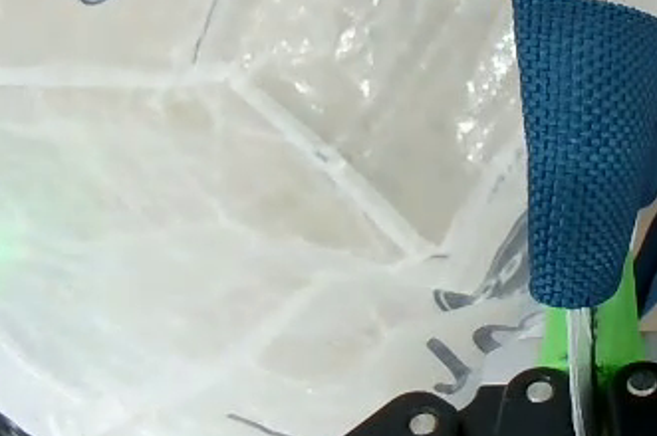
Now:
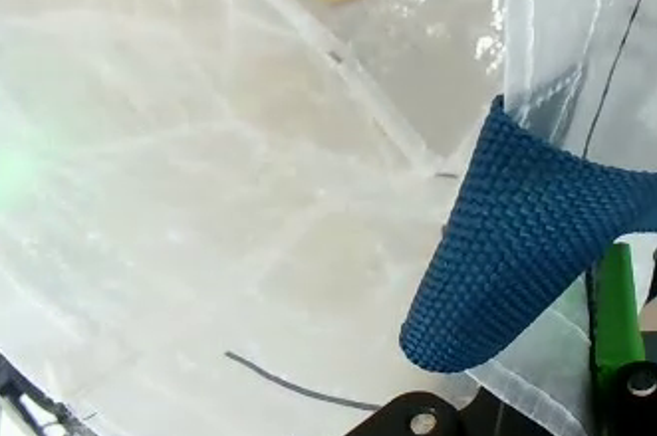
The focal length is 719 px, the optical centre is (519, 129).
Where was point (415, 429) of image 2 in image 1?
on the gripper
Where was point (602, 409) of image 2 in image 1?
on the gripper
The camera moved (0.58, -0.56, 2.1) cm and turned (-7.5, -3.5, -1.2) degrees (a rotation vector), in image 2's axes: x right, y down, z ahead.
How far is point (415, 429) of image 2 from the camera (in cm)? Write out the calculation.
Same point in image 1: it moves with the camera, so can't triangulate
Estimated depth ≈ 9.6 cm
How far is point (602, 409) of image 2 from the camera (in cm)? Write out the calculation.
Same point in image 1: it moves with the camera, so can't triangulate
Estimated depth ≈ 10.2 cm
